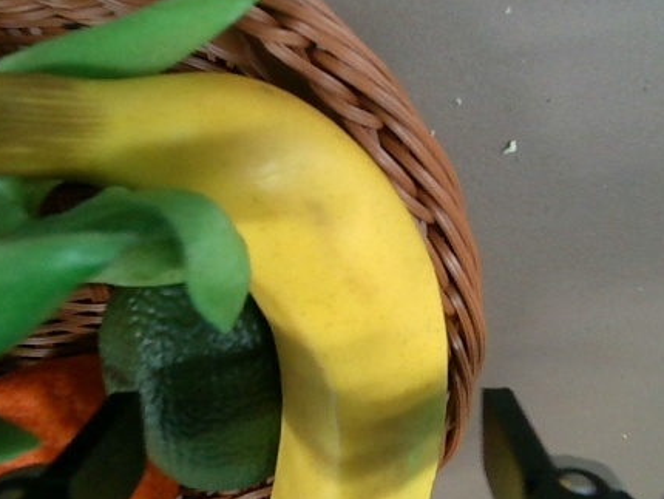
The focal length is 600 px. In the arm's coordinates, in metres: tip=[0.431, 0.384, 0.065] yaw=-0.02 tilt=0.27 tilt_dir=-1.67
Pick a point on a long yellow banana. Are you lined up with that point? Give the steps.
Long yellow banana: pixel (343, 275)
Where the gripper would land: (313, 403)
Offset right in the picture ~ 0.010 m
Offset up in the picture ~ 0.058 m
Picture right, in the arm's axes = (cos(yaw), sin(yaw)) = (cos(-0.02), sin(-0.02)) = (1.000, -0.020)
Picture up, in the arm's axes = (-sin(yaw), cos(yaw)) = (0.020, 1.000)
Move = offset right * picture right + offset up * picture up = 0.010 * (1.000, -0.020) + 0.058 * (0.020, 1.000) = (0.011, 0.058) m
New position = tip + move = (0.431, 0.384) + (0.011, 0.058) = (0.442, 0.442) m
Length of the move = sqrt(0.011**2 + 0.058**2) = 0.059 m
Lined up (within 0.02 m)? 0.059 >= 0.02, so no
